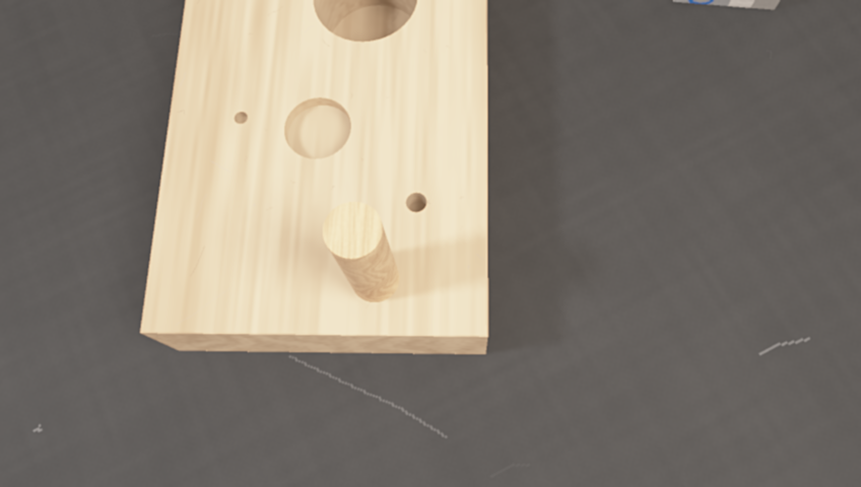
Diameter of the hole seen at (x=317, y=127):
2 centimetres
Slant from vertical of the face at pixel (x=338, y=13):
0°
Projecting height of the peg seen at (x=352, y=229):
5 centimetres
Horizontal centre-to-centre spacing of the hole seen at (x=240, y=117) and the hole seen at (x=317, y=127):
3 centimetres
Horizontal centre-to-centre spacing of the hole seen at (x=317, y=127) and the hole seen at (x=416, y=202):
4 centimetres
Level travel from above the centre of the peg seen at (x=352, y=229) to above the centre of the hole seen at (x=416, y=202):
3 centimetres
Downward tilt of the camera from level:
72°
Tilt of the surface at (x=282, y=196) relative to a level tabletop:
0°
